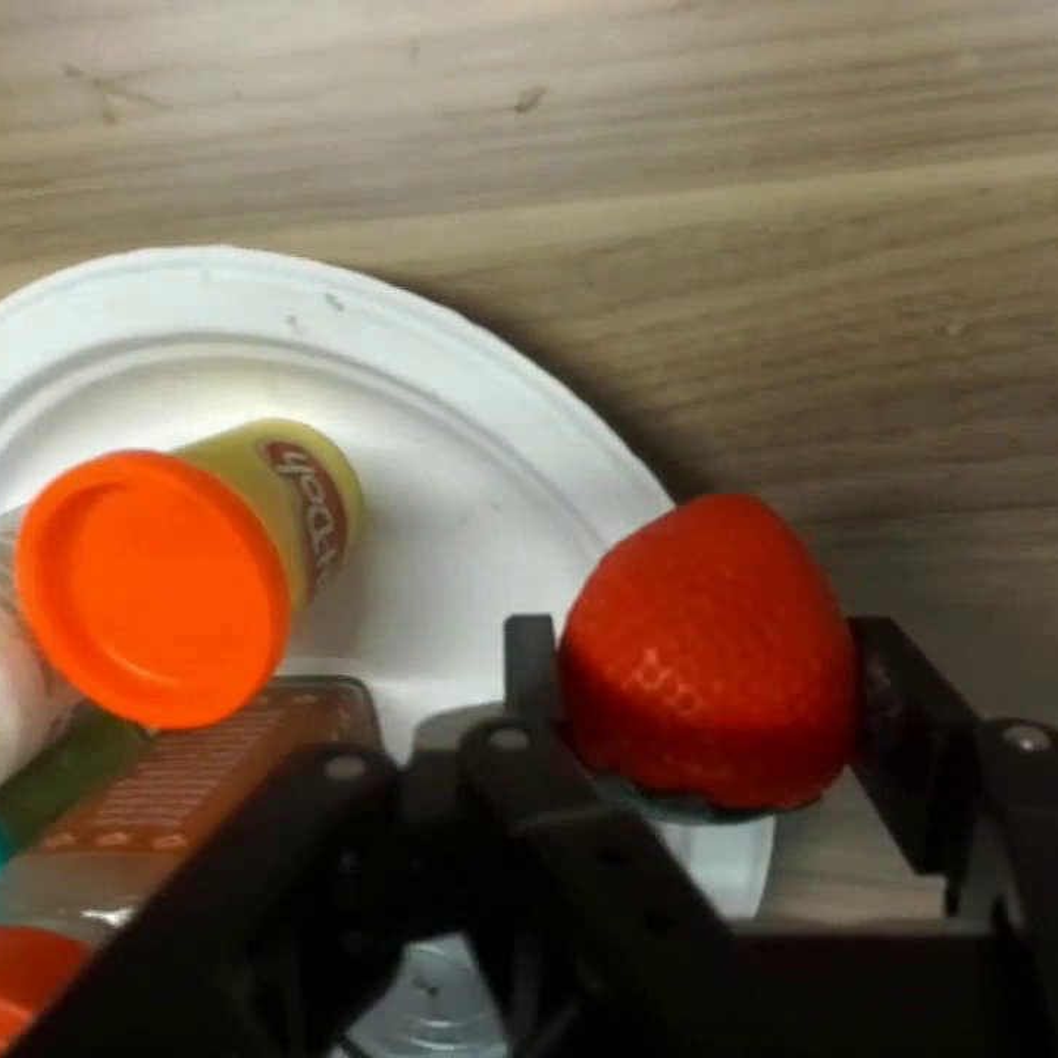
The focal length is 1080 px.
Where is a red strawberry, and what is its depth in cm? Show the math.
Pixel: (716, 634)
Edges: (709, 495), (709, 808)
Apparent span = 808 - 495 = 313 px
Real span ~ 4.6 cm
Distance from the camera = focal length * real span / apparent span = 1080 * 4.6 / 313 = 15.9 cm
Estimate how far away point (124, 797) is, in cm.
20.4
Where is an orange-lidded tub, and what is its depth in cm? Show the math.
Pixel: (157, 584)
Edges: (25, 620), (347, 546)
Apparent span = sqrt((347 - 25)**2 + (620 - 546)**2) = 330 px
Real span ~ 6.1 cm
Distance from the camera = focal length * real span / apparent span = 1080 * 6.1 / 330 = 20.0 cm
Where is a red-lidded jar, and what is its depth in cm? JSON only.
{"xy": [194, 781], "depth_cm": 20.6}
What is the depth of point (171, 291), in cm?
20.6
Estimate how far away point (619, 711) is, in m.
0.149
